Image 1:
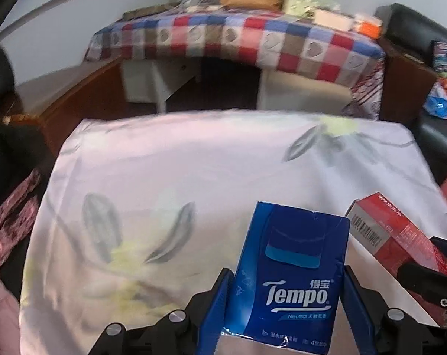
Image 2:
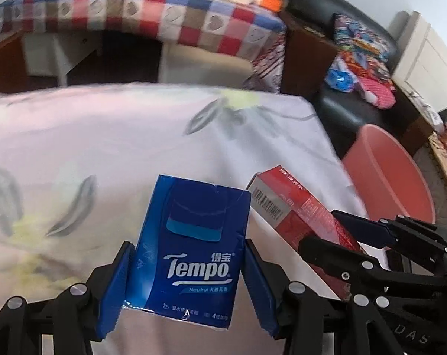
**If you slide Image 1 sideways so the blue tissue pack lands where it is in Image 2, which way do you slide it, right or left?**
Left

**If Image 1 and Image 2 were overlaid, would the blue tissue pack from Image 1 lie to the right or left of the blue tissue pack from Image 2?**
Right

